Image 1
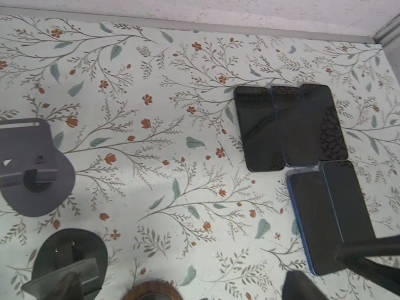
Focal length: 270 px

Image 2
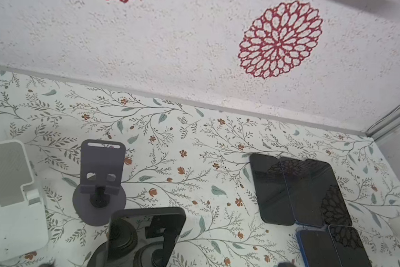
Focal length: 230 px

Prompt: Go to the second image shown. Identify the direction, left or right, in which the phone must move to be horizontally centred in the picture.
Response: left

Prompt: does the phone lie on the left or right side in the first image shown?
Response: right

